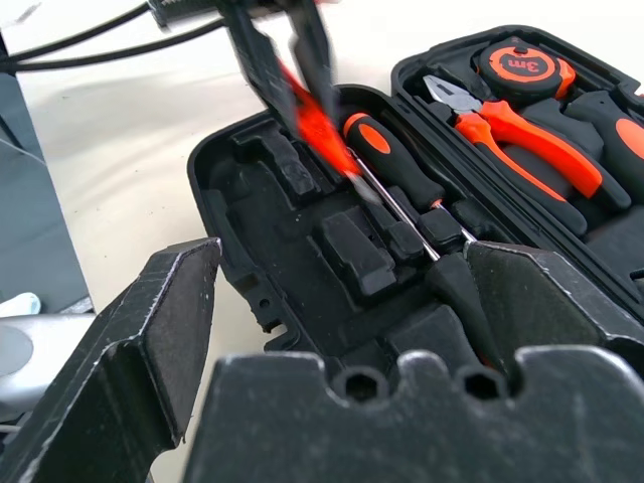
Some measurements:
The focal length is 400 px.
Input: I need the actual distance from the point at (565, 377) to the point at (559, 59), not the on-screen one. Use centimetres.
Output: Approximately 30.8 cm.
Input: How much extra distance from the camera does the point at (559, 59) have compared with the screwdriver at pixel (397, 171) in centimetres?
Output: Approximately 4.7 cm.
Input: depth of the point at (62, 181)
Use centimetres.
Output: Approximately 27.2 cm.
